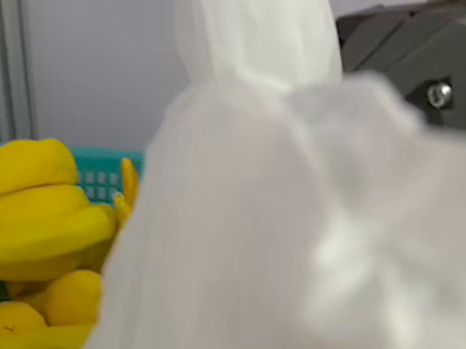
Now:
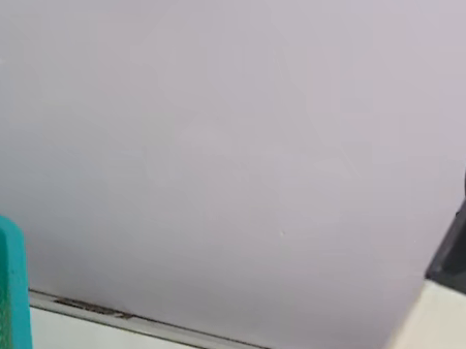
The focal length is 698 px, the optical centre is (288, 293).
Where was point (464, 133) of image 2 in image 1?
out of view
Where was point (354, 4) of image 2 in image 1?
out of view
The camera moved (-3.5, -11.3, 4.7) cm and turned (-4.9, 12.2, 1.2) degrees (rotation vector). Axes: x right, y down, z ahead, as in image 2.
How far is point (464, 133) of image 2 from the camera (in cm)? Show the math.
In image 1: out of view, so can't triangulate
Depth by eye ~ 57.9 cm
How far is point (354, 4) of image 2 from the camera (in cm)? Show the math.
In image 1: out of view, so can't triangulate
Depth by eye ~ 52.4 cm
